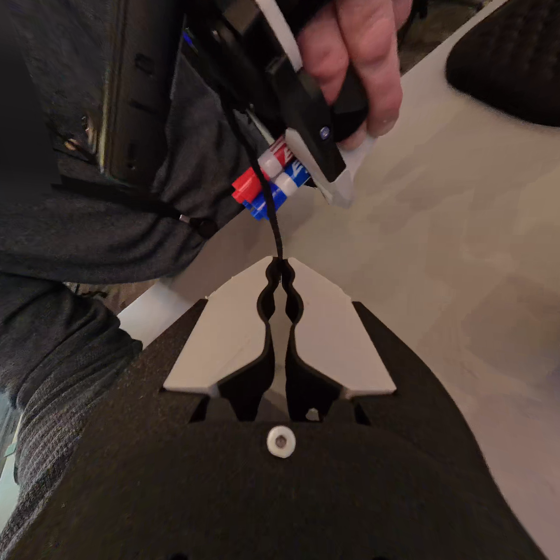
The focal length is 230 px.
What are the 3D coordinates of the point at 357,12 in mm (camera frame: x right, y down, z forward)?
(33, -114, 100)

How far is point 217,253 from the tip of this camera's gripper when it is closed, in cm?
24.7

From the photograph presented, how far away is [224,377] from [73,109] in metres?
0.355

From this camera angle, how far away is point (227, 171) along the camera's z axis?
0.389 m

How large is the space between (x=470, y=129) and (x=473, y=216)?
0.323 ft

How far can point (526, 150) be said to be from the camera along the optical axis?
18.9cm

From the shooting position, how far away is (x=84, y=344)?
0.948 ft

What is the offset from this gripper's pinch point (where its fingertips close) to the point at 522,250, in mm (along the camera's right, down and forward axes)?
(170, -10, 23)

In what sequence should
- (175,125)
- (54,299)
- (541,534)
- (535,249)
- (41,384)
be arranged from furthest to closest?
(175,125) > (54,299) > (41,384) > (535,249) > (541,534)

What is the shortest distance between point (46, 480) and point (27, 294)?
197 mm

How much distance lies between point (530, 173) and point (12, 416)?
171.90 inches

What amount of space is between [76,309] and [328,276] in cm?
32.8

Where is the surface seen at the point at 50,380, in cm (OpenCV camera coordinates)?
(-24.0, 10.5, 24.6)

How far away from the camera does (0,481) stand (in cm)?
45.6

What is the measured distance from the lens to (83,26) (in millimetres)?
238

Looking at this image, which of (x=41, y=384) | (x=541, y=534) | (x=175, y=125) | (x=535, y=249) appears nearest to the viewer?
(x=541, y=534)

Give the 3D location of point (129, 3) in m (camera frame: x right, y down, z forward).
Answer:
(-0.053, -0.096, 0.082)

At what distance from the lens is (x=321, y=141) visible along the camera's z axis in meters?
0.126

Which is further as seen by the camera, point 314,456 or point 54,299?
point 54,299

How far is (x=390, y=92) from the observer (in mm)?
126

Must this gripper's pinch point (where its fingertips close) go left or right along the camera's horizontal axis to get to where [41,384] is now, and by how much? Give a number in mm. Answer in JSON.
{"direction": "left", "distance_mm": 249}

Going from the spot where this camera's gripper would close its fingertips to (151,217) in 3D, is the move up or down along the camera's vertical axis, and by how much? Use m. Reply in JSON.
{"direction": "up", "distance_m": 0.080}

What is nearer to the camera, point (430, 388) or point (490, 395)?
point (430, 388)

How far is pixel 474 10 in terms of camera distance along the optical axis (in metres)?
1.240

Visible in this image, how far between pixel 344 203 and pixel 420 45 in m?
1.893

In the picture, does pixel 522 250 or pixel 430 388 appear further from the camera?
pixel 522 250

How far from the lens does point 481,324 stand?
16.2 centimetres
